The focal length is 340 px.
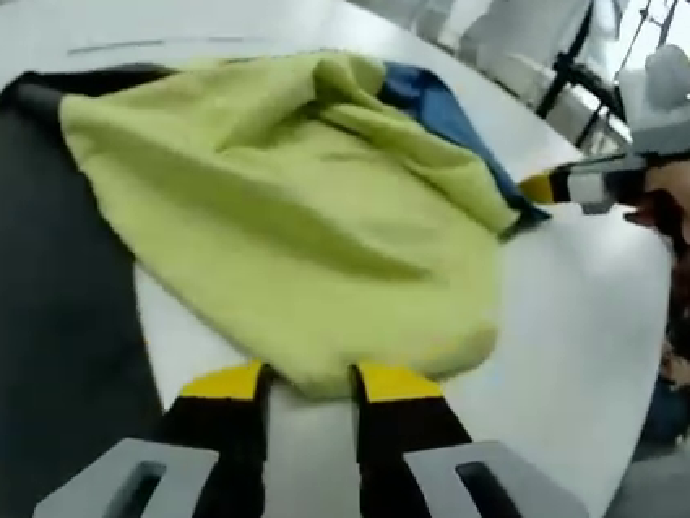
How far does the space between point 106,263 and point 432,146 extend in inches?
8.87

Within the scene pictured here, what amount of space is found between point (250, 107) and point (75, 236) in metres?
0.132

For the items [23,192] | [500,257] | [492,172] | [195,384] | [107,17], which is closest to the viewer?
[195,384]

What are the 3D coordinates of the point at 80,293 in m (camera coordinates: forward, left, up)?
(0.113, 0.108, -0.017)

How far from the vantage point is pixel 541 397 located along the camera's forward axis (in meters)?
0.155

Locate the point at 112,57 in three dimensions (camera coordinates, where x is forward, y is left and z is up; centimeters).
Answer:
(26.5, 24.8, 21.5)

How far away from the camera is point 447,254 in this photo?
0.200 meters

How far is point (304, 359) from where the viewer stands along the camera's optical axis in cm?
12.7

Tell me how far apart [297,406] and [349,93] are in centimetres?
24.0

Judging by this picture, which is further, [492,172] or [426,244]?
[492,172]

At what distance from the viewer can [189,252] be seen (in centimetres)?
14.3

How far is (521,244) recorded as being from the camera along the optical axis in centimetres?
24.0

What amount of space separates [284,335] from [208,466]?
0.248 ft

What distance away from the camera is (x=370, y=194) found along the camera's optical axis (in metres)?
0.216

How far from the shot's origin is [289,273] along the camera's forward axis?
15.5cm

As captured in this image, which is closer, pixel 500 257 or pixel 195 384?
pixel 195 384

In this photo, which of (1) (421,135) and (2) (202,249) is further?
(1) (421,135)

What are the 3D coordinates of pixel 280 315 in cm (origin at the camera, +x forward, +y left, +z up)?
(13.9, 2.6, -2.3)

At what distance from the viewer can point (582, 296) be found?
225 mm

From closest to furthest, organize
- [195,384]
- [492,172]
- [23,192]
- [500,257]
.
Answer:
[195,384]
[23,192]
[500,257]
[492,172]

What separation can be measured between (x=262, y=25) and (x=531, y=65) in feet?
6.056

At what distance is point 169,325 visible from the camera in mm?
123

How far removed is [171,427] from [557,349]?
8.10 inches
